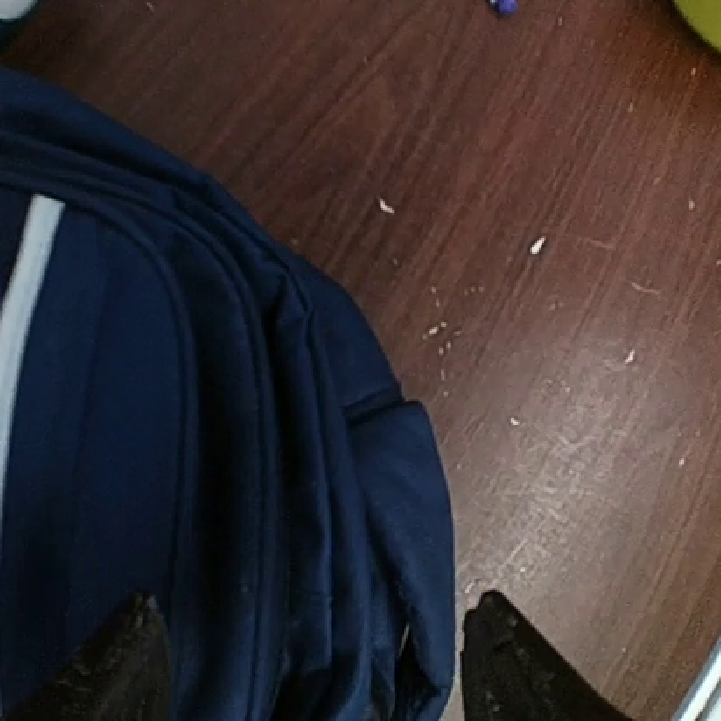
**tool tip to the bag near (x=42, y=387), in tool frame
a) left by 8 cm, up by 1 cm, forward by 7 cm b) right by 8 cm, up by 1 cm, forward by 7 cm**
a

